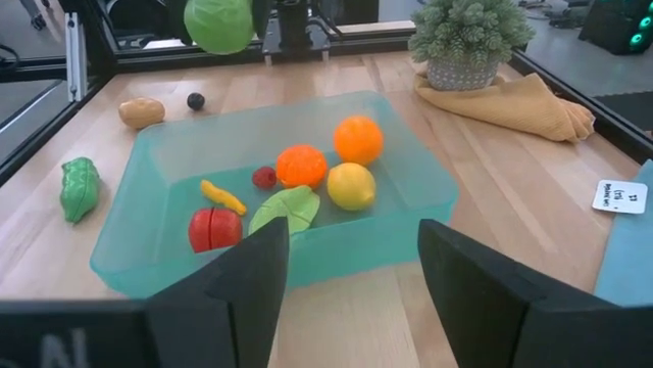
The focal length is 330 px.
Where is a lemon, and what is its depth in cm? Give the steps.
Pixel: (350, 180)
Edge pixels: (327, 186), (374, 186)
Span in pixels = 374 − 327 = 47 px
Actual span ≈ 4.4 cm
Depth = focal length × actual span ÷ span in pixels = 330 × 4.4 ÷ 47 = 30.9 cm
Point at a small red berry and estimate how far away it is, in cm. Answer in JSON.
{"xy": [263, 178], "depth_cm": 34.1}
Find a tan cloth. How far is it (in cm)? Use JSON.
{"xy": [517, 105], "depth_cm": 40.8}
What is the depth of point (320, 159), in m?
0.332
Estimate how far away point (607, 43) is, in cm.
267.4
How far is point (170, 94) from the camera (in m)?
0.544
